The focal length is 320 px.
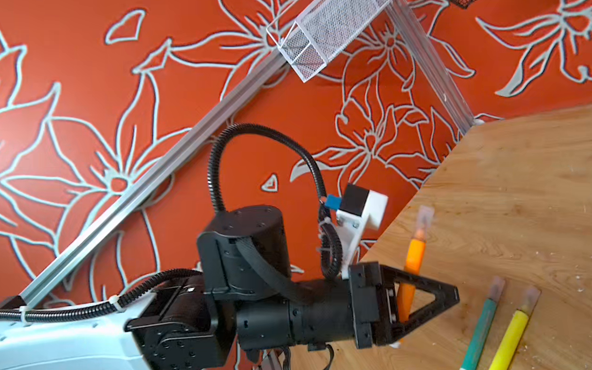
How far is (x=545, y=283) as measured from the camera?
344mm

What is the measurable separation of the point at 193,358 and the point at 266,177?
1.493 ft

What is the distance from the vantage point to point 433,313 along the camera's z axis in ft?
0.883

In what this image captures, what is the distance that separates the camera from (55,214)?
24.40 inches

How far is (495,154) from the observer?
0.616 metres

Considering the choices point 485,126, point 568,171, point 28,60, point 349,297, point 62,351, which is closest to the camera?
point 349,297

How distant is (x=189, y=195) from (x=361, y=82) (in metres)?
0.451

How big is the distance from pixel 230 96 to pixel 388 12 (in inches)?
16.75

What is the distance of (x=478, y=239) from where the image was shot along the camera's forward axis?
1.585ft

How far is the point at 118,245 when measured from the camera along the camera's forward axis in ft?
2.110

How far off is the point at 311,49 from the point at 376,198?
0.370 meters

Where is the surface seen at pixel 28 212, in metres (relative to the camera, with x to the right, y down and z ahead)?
(-0.452, 0.048, 0.610)

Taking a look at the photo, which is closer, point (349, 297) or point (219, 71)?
point (349, 297)

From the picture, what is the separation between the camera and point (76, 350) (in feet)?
0.993

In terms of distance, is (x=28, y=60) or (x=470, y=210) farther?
(x=28, y=60)

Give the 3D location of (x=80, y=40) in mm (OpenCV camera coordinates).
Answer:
(-364, -229, 628)

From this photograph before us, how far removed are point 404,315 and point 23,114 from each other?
67.7cm

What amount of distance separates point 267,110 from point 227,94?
89 millimetres

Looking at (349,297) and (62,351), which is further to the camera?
(62,351)

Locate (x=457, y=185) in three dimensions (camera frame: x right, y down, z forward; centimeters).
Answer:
(34.5, 0.0, 64.3)

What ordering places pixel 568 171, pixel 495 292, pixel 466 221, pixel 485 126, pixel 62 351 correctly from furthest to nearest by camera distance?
pixel 485 126 > pixel 466 221 > pixel 568 171 > pixel 495 292 > pixel 62 351

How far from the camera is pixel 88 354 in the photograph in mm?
301

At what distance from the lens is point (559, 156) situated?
0.480 meters
